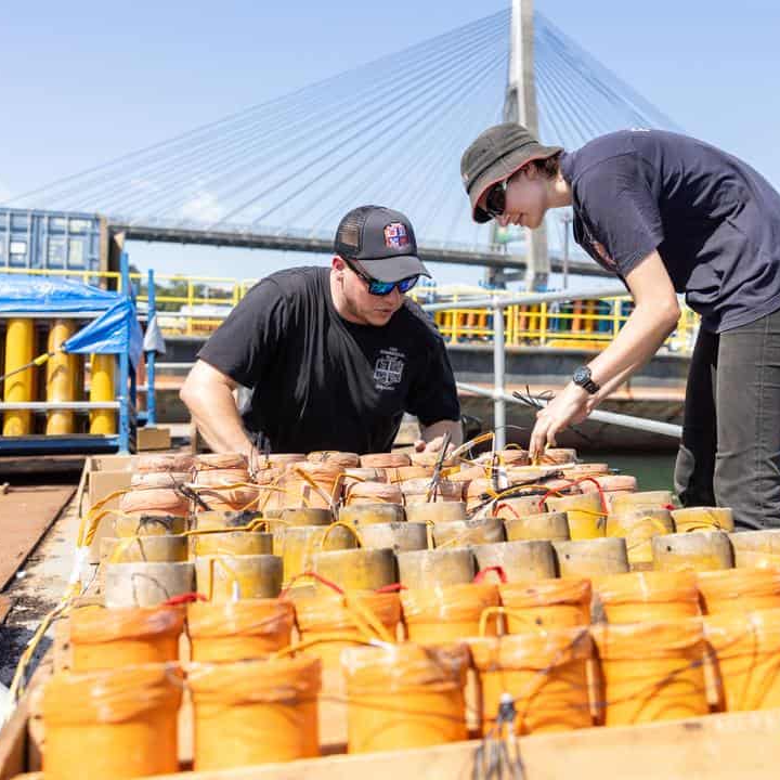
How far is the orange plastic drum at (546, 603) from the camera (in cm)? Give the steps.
Edges: (502, 606), (592, 598)
Actual span ≈ 14.3 cm
Span in the image = √((592 - 502)² + (606 - 598)²) = 90 px
Focal length ≈ 980 px
Distance from the camera = focal length × actual span / span in the image = 980 × 14.3 / 90 = 155.7 cm
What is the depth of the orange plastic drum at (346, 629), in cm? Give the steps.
Edges: (295, 624), (401, 624)
Actual span ≈ 16.0 cm
Span in the image = 401 - 295 = 106 px
Distance from the camera = focal length × actual span / span in the image = 980 × 16.0 / 106 = 147.9 cm
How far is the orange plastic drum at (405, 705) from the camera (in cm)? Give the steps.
Edges: (344, 697), (465, 697)
Actual span ≈ 15.8 cm
Span in the image = 465 - 344 = 121 px
Distance from the camera = focal length × actual span / span in the image = 980 × 15.8 / 121 = 128.0 cm
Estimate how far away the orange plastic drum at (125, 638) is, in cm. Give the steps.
Edges: (65, 635), (182, 632)
Actual span ≈ 16.6 cm
Span in the image = √((182 - 65)² + (635 - 632)²) = 117 px
Distance from the camera = focal length × actual span / span in the image = 980 × 16.6 / 117 = 139.0 cm
